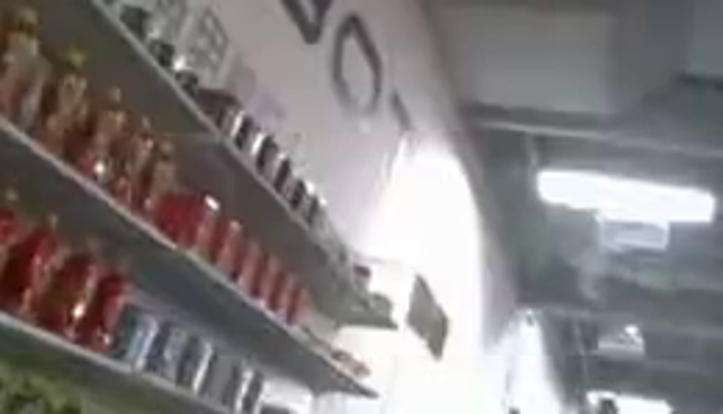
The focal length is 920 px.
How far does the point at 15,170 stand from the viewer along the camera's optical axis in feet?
6.81

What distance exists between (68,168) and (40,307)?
1.075 ft

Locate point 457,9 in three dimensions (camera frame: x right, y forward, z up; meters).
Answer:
(0.530, 5.024, 1.057)

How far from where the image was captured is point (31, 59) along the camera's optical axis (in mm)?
2053

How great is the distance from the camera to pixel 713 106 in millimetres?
5449

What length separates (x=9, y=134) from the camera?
1.91m

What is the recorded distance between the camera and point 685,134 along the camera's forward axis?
18.048 feet

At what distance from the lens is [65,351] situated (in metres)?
2.23

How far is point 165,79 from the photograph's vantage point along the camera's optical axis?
2.32m

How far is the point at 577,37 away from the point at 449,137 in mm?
1466

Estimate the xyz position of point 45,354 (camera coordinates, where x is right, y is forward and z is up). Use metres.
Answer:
(-0.696, 2.275, -0.339)

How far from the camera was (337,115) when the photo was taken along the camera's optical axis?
4.43 metres

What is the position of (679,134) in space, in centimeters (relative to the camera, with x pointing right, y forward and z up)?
(197.5, 552.0, 46.0)

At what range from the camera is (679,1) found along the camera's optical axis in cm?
453.4
